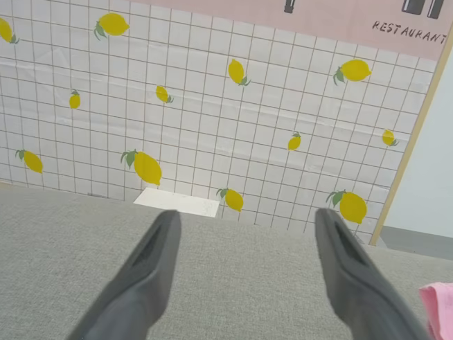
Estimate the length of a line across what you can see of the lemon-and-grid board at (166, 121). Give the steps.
Actual size ≈ 45.8 cm
Opposite edges: (156, 186), (185, 11)
Size in the image = √((185 − 156)² + (186 − 11)²) = 177 px
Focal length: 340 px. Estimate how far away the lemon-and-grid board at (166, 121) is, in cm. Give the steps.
Depth = focal length × actual size / size in the image = 340 × 45.8 / 177 = 88.0 cm
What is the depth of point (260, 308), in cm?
30.0
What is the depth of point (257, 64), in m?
0.811
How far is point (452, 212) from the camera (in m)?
1.063
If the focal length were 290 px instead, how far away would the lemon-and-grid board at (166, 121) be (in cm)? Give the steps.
Depth = focal length × actual size / size in the image = 290 × 45.8 / 177 = 75.0 cm
